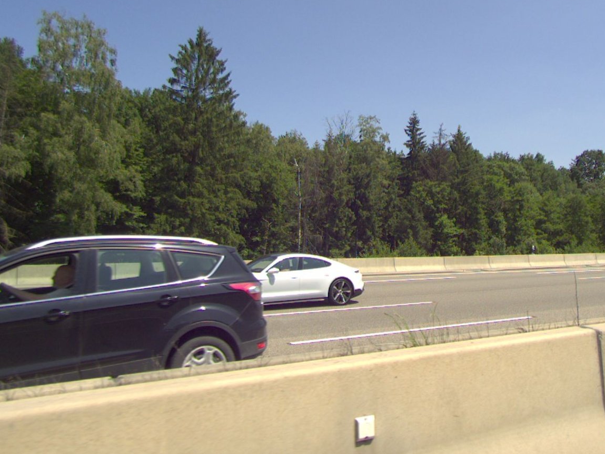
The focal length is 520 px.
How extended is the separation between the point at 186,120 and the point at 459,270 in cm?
3645

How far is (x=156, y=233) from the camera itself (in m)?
49.6

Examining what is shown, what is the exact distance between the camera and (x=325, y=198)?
56999 mm

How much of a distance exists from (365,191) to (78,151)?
31.6 meters

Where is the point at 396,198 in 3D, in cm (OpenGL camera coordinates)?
(1326, 385, -7147)

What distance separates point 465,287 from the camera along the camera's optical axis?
16.9 metres

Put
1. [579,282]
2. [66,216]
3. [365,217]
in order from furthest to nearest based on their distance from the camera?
1. [365,217]
2. [66,216]
3. [579,282]

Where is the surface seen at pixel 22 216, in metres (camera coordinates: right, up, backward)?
(-24.79, 0.96, -48.16)

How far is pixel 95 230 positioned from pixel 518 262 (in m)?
35.5

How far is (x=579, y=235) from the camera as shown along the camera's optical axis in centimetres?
7167

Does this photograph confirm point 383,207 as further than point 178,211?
Yes

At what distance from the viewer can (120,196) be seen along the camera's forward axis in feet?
156

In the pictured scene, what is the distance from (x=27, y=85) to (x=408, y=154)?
48460mm

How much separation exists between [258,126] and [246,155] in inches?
321

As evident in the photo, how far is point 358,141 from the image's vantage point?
6599 cm

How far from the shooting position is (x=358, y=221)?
6198cm

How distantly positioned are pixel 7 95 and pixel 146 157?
1298cm

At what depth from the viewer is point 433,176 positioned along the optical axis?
206 feet

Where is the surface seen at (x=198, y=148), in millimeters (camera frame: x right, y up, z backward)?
(-9447, 6946, -48204)

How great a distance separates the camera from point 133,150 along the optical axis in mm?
48976

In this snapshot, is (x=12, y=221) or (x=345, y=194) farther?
(x=345, y=194)

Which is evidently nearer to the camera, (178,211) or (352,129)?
(178,211)

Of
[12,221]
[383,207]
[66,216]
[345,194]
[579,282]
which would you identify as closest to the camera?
[579,282]
